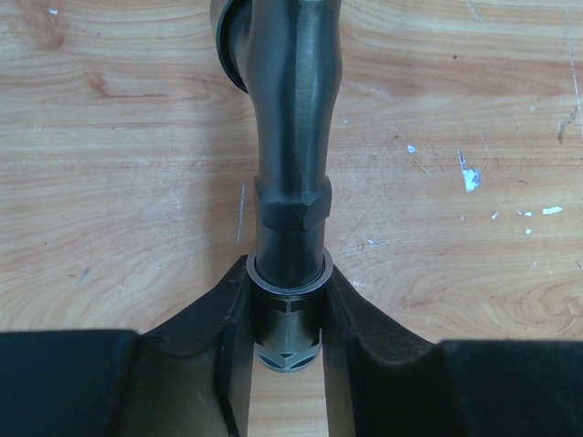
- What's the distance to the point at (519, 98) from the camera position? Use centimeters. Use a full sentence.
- The camera is separated from the point at (519, 98) by 15.6 cm.
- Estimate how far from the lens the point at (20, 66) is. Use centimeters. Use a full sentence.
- From the lens, the point at (20, 66) is about 13.2 cm away.
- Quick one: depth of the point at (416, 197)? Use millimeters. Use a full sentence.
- In camera coordinates, the point at (416, 197) has a depth of 159 mm.
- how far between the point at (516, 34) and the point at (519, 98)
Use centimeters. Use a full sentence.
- The 3D distance between the point at (516, 34) and the point at (519, 98) comes to 2.4 cm.
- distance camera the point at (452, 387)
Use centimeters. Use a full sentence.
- The point at (452, 387) appears at a camera distance of 3.2 cm.
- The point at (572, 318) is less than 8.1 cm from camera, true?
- No
